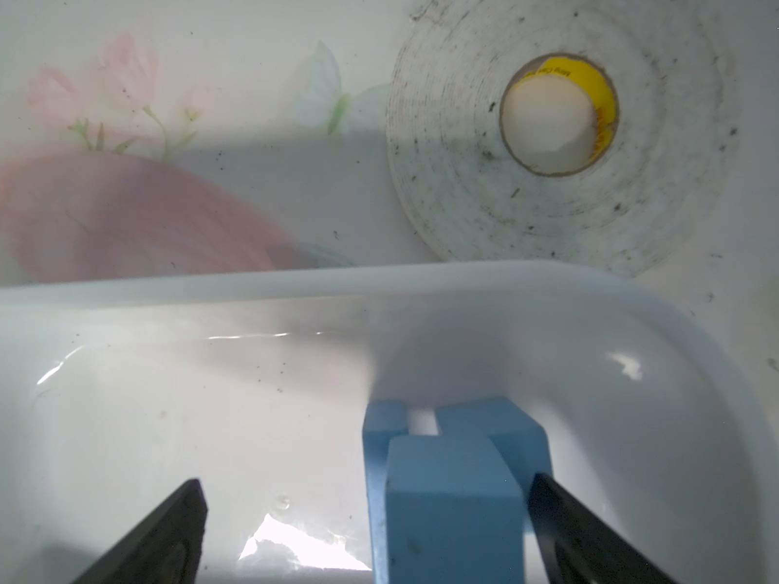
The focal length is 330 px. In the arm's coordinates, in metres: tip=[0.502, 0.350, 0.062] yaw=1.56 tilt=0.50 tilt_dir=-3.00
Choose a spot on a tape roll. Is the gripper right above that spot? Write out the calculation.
Tape roll: at (554, 151)
Going straight down, the gripper lands at: (363, 478)
Gap right in the image ≈ 0.072 m
Gap up in the image ≈ 0.106 m
Image right, in the arm's axes = (cos(yaw), sin(yaw)) = (cos(1.56), sin(1.56)) = (0.011, 1.000)
Image up, in the arm's axes = (-sin(yaw), cos(yaw)) = (-1.000, 0.011)
Move = gap right × image right + gap up × image up = 0.072 × (0.011, 1.000) + 0.106 × (-1.000, 0.011) = (-0.105, 0.073) m
Target = tip + move = (0.502, 0.350) + (-0.105, 0.073) = (0.397, 0.423) m
Length of the move = √((-0.105)² + 0.073²) = 0.128 m
Lined up (within 0.02 m)? 0.128 ≥ 0.02, so no
